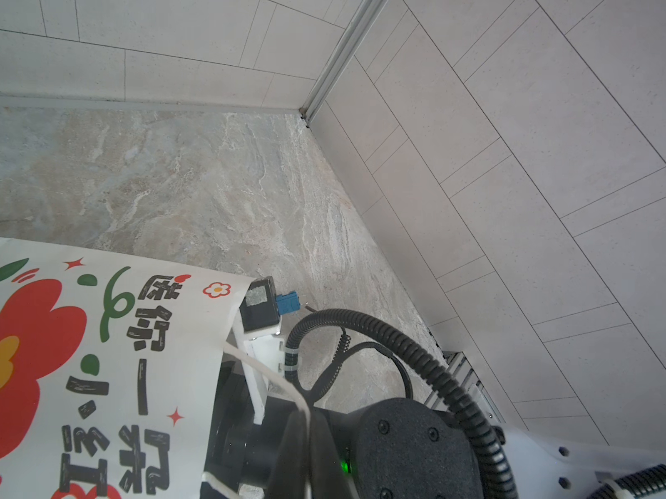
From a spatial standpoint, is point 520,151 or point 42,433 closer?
point 42,433

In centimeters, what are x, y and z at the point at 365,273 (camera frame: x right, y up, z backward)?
(6.7, -5.4, -63.2)

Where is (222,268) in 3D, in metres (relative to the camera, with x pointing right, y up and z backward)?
(-0.181, -0.030, -0.432)

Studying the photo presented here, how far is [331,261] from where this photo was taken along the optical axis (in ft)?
1.921

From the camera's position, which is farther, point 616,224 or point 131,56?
point 616,224

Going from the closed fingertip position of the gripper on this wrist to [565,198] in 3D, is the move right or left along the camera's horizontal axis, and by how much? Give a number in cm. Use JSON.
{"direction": "right", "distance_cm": 40.5}

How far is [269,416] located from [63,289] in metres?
0.146

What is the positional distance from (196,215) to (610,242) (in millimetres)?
685

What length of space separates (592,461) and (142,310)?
304 mm

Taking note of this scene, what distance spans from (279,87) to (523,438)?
739 mm

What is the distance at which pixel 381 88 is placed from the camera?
0.662m

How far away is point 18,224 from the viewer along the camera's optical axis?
0.299m

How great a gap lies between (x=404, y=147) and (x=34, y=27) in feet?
2.105

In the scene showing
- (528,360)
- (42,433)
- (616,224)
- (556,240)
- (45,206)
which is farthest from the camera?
(528,360)

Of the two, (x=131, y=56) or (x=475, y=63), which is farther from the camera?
(x=475, y=63)

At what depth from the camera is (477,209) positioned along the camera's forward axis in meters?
0.611

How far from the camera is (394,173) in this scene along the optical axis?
69.5 centimetres

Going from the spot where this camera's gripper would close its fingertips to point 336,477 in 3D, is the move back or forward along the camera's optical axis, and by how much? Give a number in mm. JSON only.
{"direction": "back", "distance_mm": 27}

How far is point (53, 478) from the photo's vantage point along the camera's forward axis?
4.19 inches

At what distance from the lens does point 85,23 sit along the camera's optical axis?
1.212 feet

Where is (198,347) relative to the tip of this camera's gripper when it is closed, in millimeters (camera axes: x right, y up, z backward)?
(-66, 4, -57)

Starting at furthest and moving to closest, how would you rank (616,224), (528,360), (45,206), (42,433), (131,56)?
(528,360), (616,224), (131,56), (45,206), (42,433)

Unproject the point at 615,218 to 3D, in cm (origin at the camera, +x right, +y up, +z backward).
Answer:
(44.7, 4.4, -50.0)

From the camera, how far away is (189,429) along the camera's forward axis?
13.2cm

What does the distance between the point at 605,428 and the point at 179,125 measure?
0.975m

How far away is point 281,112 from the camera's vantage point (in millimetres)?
710

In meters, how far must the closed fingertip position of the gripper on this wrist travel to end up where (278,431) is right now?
0.100
